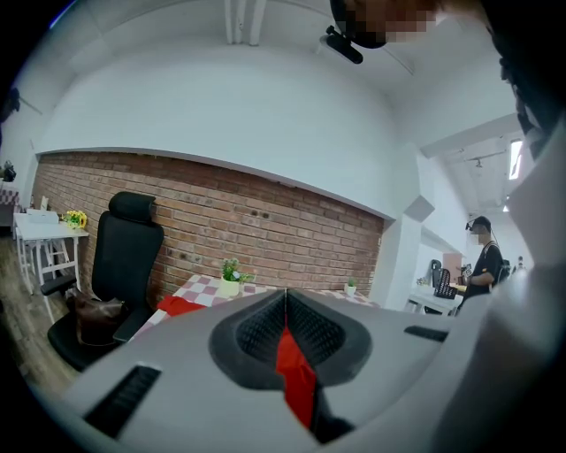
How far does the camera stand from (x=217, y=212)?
0.75 meters

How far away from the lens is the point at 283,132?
0.71 metres

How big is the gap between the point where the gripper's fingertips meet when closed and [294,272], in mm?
810

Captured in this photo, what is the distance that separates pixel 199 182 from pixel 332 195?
2.779 ft

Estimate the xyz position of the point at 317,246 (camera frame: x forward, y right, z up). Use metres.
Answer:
(0.917, 0.240, -0.146)

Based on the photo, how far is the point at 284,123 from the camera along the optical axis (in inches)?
28.01

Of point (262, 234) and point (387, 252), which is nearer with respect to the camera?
point (262, 234)

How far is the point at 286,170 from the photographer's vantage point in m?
0.71

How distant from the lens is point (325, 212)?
933 millimetres

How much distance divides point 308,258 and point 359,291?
0.63 meters

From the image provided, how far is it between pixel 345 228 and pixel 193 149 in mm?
1134

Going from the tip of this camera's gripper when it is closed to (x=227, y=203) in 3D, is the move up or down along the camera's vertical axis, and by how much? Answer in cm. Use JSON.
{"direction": "up", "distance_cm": 19.2}

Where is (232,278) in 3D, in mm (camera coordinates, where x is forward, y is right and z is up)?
(599, -251, -255)

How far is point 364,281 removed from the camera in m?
1.04

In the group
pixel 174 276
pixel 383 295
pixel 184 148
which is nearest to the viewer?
pixel 184 148

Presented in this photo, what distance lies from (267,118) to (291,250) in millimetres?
861

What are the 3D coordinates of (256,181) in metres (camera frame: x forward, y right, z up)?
(0.812, -0.170, 0.279)

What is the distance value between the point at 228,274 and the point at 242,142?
71.1cm

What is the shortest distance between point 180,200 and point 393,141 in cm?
190.1

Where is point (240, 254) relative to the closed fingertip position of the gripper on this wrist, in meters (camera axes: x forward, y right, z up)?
(0.679, -0.271, -0.123)

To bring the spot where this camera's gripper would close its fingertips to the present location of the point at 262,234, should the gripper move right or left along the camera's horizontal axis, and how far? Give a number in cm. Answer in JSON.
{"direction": "left", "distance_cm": 14.3}

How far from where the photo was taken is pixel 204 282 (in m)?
0.64

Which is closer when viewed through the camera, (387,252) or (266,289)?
(266,289)

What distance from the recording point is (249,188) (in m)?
0.80

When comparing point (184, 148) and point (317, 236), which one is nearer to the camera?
point (184, 148)

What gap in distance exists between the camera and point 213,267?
74.5 centimetres

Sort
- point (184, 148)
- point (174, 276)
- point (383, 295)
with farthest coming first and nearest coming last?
point (383, 295), point (174, 276), point (184, 148)
